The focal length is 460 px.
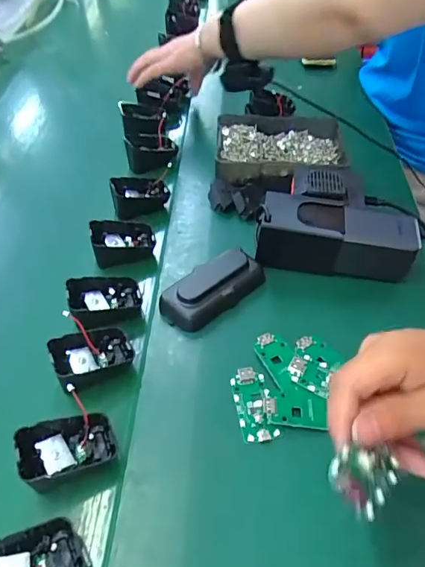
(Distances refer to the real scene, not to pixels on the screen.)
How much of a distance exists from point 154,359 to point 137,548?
0.151m

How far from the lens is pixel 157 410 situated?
0.379 meters

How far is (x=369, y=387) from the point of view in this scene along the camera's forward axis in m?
0.264

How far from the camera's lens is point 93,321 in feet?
1.382

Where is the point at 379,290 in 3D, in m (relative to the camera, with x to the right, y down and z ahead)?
(0.171, 0.008, 0.470)

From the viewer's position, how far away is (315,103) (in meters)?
0.619

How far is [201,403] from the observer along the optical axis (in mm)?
383

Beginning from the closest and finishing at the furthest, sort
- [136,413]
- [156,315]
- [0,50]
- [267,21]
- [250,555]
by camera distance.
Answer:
1. [250,555]
2. [136,413]
3. [156,315]
4. [267,21]
5. [0,50]

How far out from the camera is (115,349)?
42.0 centimetres

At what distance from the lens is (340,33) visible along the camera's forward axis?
0.550 m

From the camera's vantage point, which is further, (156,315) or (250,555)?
(156,315)

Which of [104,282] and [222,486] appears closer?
[222,486]

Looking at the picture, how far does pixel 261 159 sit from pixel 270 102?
0.372 ft

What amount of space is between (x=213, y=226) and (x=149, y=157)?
148 millimetres

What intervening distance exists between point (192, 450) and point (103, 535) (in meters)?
0.085

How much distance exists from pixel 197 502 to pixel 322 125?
494 millimetres

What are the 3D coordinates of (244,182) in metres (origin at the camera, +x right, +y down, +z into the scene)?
(0.038, -0.122, 0.559)

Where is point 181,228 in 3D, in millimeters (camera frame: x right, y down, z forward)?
(-36, -64, 532)

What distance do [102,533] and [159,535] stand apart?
4.1cm

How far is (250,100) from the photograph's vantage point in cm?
64.8

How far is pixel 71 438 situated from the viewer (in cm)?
36.0

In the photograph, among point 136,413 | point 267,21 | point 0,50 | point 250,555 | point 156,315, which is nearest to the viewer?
point 250,555

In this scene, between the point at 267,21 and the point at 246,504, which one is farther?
the point at 267,21
